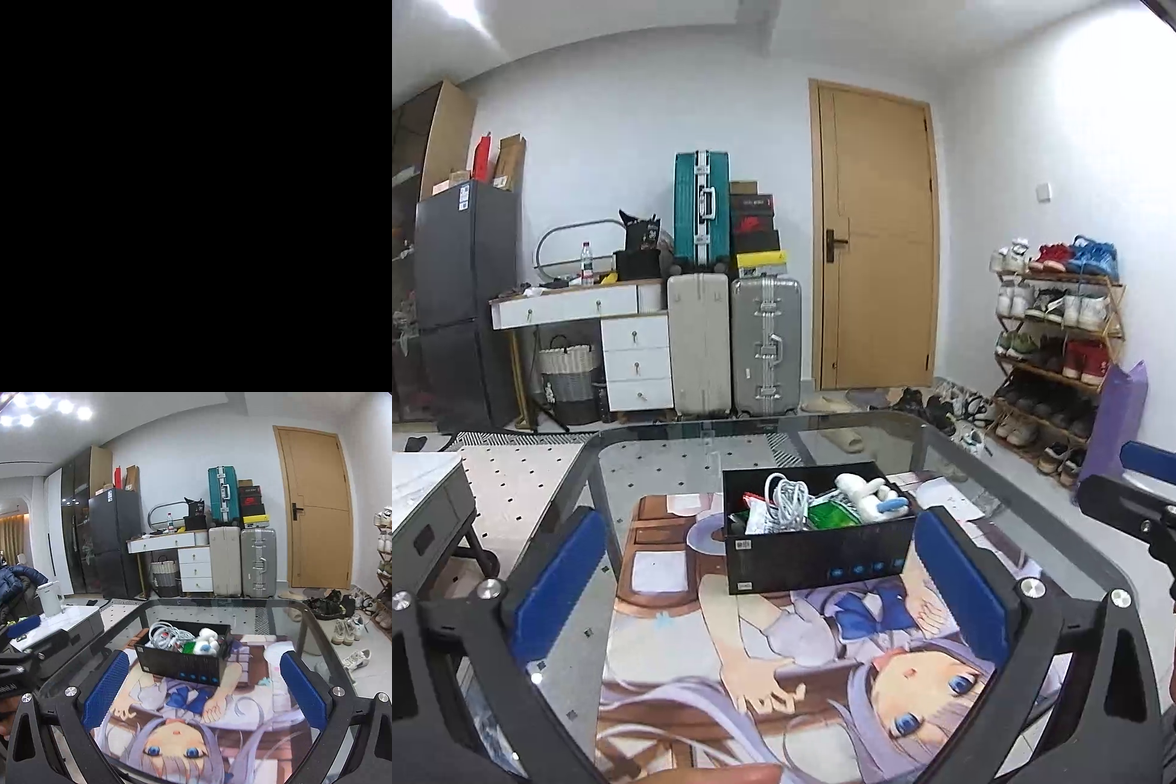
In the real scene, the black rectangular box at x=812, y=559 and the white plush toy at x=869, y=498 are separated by 78 millimeters, point to point.
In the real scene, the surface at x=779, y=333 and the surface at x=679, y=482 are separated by 1282 millimeters, point to point.
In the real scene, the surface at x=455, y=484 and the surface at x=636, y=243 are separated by 1373 millimeters, point to point.
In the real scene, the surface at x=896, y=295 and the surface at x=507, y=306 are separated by 2361 millimeters, point to point.
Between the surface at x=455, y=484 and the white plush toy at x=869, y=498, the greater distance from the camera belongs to the surface at x=455, y=484.
